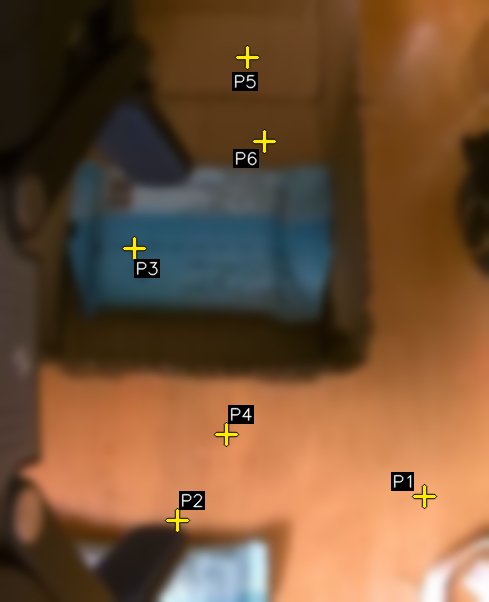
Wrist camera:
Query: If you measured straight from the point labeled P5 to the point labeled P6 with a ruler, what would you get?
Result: Approximately 5.9 cm.
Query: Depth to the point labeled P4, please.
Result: Approximately 24.7 cm.
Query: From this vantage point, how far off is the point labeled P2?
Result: Approximately 23.7 cm.
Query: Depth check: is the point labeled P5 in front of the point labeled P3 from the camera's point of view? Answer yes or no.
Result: No.
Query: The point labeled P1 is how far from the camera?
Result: Approximately 24.2 cm.
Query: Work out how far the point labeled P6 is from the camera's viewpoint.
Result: Approximately 27.5 cm.
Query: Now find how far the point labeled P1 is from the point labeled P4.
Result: Approximately 10.4 cm.
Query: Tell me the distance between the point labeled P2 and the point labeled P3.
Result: Approximately 12.8 cm.
